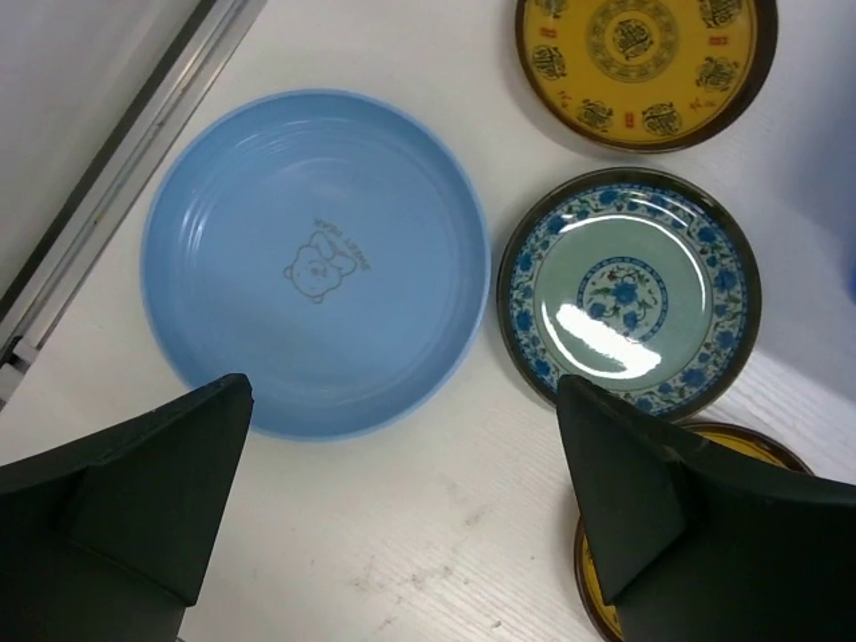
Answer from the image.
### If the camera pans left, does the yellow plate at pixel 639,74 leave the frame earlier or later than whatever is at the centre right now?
Earlier.

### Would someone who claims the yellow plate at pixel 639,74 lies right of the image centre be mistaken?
No.

